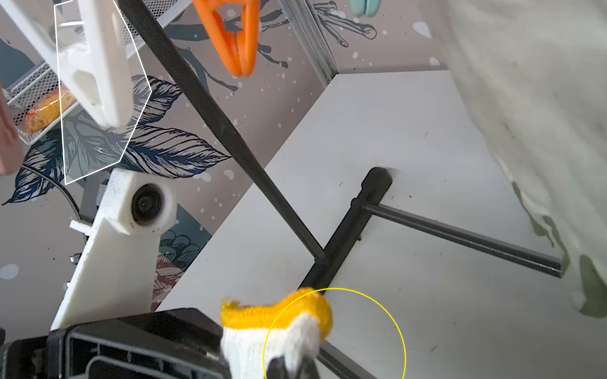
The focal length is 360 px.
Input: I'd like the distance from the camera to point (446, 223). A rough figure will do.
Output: 460 millimeters
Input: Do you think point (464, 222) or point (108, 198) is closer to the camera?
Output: point (108, 198)
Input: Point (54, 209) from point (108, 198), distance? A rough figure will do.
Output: 480 millimeters
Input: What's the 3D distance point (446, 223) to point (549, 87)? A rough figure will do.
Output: 331 millimeters
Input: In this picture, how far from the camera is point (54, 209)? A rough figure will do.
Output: 558 millimeters
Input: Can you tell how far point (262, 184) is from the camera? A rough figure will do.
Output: 384 millimeters
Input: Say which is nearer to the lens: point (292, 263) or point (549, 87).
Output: point (549, 87)
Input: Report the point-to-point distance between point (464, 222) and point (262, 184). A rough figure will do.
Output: 250 millimeters
